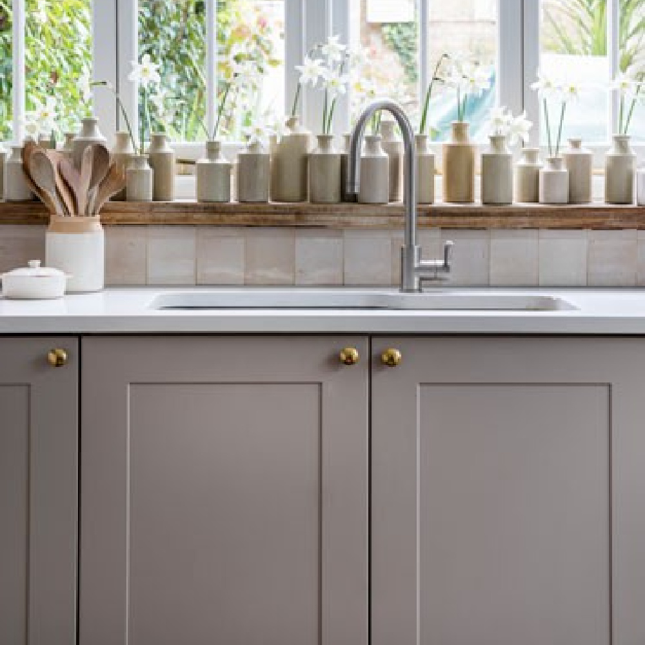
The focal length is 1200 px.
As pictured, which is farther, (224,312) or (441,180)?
(441,180)

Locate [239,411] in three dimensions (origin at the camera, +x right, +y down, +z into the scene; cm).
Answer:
(-16, 17, 232)

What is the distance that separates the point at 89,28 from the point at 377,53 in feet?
2.49

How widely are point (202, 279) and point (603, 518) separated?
1.22 m

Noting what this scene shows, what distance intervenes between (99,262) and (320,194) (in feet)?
1.90

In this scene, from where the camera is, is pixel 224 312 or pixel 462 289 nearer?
pixel 224 312

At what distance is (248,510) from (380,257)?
3.10ft

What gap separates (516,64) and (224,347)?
131 centimetres

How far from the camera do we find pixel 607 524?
7.64 ft

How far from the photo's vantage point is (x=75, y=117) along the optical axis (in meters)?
3.16

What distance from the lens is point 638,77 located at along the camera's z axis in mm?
3184

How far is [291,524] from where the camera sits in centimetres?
232

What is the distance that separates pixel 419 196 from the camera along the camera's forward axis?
3012mm

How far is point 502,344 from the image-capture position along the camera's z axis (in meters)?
2.32

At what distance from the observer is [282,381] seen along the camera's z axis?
7.60ft

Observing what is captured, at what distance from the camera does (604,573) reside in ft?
7.66

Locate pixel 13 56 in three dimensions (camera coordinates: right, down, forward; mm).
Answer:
(-806, -695, 3123)

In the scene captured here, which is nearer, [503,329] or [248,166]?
[503,329]

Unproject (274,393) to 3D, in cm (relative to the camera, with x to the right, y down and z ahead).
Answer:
(-9, 14, 232)

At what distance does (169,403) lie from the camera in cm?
231

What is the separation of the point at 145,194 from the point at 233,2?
1.88 feet
